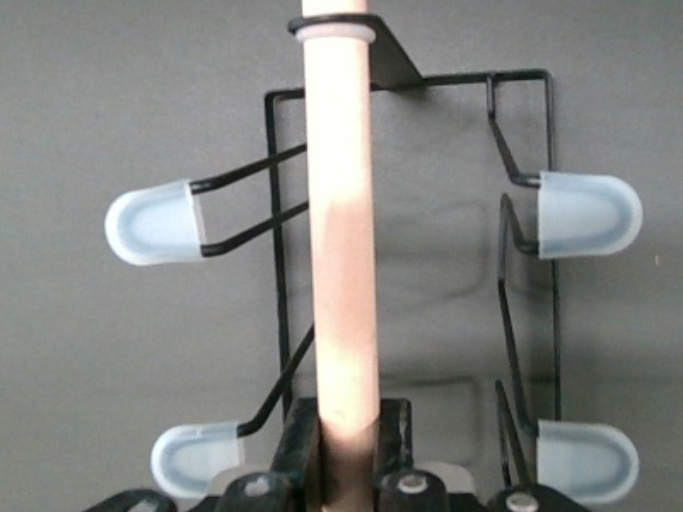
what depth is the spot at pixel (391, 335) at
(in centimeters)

31.5 cm

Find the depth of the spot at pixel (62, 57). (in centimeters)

32.7 cm

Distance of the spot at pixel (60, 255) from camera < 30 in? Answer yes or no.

yes

